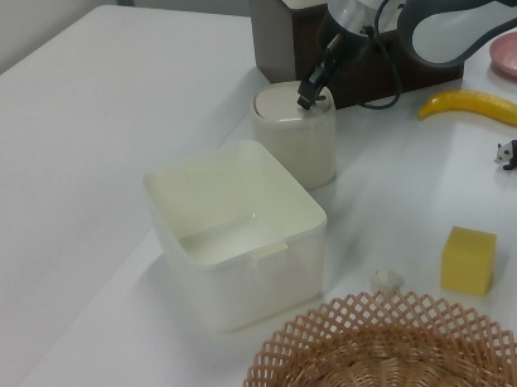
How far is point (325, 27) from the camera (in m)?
1.06
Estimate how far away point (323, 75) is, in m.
1.10
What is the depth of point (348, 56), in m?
1.07
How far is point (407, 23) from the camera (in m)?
0.92
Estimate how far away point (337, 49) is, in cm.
106.1
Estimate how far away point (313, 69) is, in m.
1.12
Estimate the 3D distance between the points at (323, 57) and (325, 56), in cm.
0.5
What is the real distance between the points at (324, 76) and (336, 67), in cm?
2.1
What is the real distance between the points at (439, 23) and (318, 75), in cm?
23.6
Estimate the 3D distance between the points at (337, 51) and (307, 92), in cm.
9.1
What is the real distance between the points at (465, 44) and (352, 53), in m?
0.20
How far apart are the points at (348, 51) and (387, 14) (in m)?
0.08
